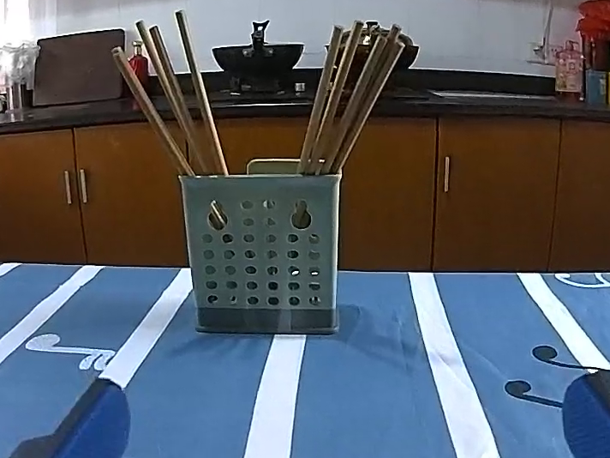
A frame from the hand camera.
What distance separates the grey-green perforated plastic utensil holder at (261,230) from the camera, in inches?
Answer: 16.7 in
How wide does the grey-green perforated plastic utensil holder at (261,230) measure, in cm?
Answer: 12.5 cm
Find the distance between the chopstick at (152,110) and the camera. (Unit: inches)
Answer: 14.7 in
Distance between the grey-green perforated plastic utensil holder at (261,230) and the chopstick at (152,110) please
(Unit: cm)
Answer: 13.0 cm
